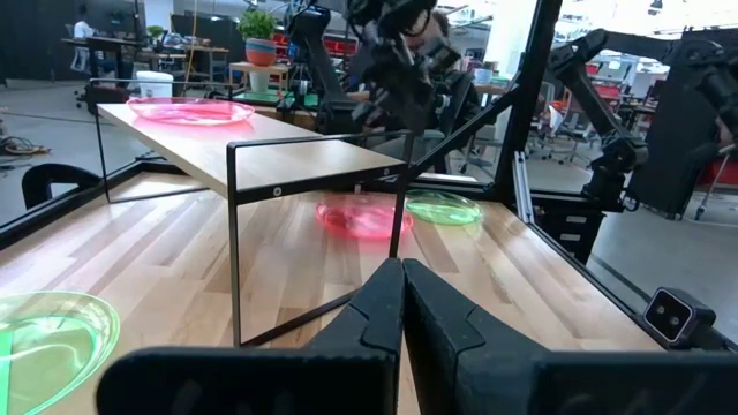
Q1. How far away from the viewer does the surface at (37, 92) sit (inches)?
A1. 183.3 in

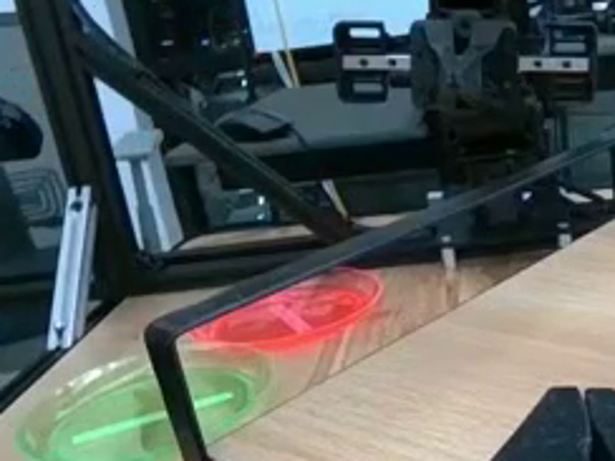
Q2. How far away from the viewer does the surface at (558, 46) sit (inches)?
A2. 22.0 in

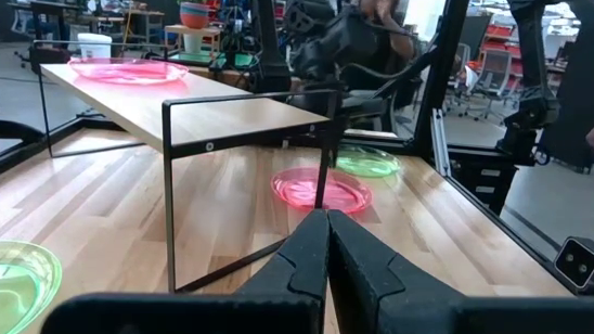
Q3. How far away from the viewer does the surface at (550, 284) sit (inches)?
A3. 16.0 in

